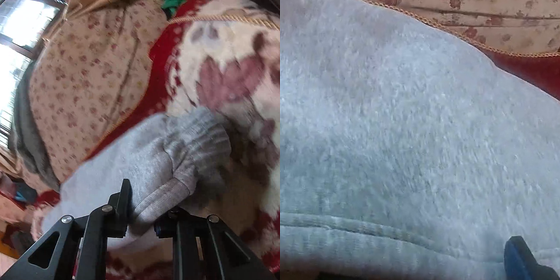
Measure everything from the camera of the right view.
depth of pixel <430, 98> about 17.7 cm
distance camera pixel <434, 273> about 10.4 cm
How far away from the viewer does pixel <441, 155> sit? about 15.1 cm
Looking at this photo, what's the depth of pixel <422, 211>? about 12.1 cm
